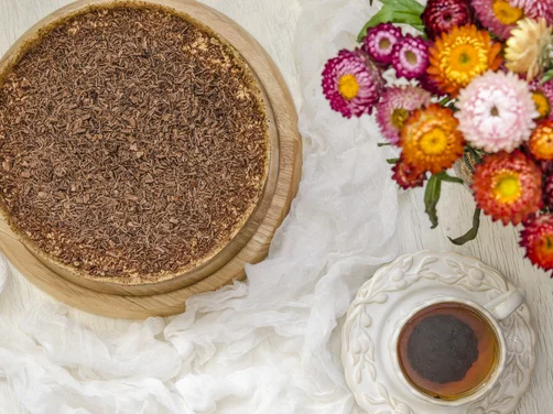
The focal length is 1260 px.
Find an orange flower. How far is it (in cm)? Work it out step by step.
Position in the image: (508, 187)
Endpoints: (487, 155), (528, 218)
Size in pixels = √((528 - 487)² + (218 - 155)²) = 75 px
True size ≈ 4.5 cm
Depth = focal length × true size / size in pixels = 1260 × 4.5 / 75 = 75.6 cm
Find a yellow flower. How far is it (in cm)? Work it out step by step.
Position in the image: (462, 57)
Endpoints: (432, 77), (490, 40)
Size in pixels = √((490 - 432)² + (77 - 40)²) = 69 px
True size ≈ 4.2 cm
Depth = focal length × true size / size in pixels = 1260 × 4.2 / 69 = 76.7 cm
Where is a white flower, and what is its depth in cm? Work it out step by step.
Position in the image: (496, 112)
Endpoints: (489, 152), (503, 73)
Size in pixels = √((503 - 489)² + (152 - 73)²) = 80 px
True size ≈ 4.7 cm
Depth = focal length × true size / size in pixels = 1260 × 4.7 / 80 = 74.0 cm
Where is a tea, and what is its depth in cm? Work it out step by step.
Position in the image: (448, 350)
Endpoints: (398, 356), (499, 345)
Size in pixels = √((499 - 398)² + (356 - 345)²) = 102 px
True size ≈ 7.9 cm
Depth = focal length × true size / size in pixels = 1260 × 7.9 / 102 = 97.6 cm
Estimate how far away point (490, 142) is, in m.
0.749
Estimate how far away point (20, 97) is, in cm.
107.2
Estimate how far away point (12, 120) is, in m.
1.073
